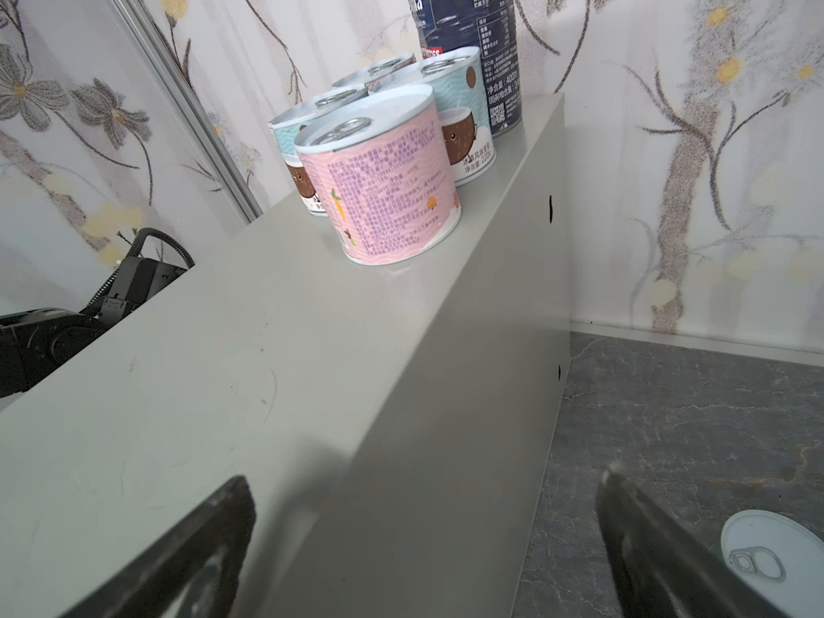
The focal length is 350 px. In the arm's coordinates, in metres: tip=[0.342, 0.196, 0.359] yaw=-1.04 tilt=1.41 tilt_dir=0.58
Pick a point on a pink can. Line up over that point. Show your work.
Pink can: at (372, 151)
Where the gripper would land: (422, 498)
Error right in the image ≈ -0.005 m
Error up in the image ≈ 0.113 m
Image right, in the arm's axes = (cos(yaw), sin(yaw)) = (cos(-1.04), sin(-1.04)) = (0.506, -0.862)
Image up, in the arm's axes = (-sin(yaw), cos(yaw)) = (0.862, 0.506)
Move = error right * image right + error up * image up = -0.005 * (0.506, -0.862) + 0.113 * (0.862, 0.506) = (0.095, 0.061) m
Goal = tip + move = (0.342, 0.196) + (0.095, 0.061) = (0.437, 0.257) m
Length of the move = sqrt(0.095^2 + 0.061^2) = 0.113 m
Lined up before the move (within 0.02 m)? 0.113 >= 0.02, so no
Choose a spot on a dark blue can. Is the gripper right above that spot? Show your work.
Dark blue can: at (458, 24)
Where the gripper would land: (422, 498)
Error right in the image ≈ 0.051 m
Error up in the image ≈ 0.246 m
Image right, in the arm's axes = (cos(yaw), sin(yaw)) = (cos(-1.04), sin(-1.04)) = (0.506, -0.862)
Image up, in the arm's axes = (-sin(yaw), cos(yaw)) = (0.862, 0.506)
Move = error right * image right + error up * image up = 0.051 * (0.506, -0.862) + 0.246 * (0.862, 0.506) = (0.238, 0.081) m
Goal = tip + move = (0.342, 0.196) + (0.238, 0.081) = (0.580, 0.277) m
Length of the move = sqrt(0.238^2 + 0.081^2) = 0.251 m
Lined up (within 0.02 m)? 0.251 >= 0.02, so no
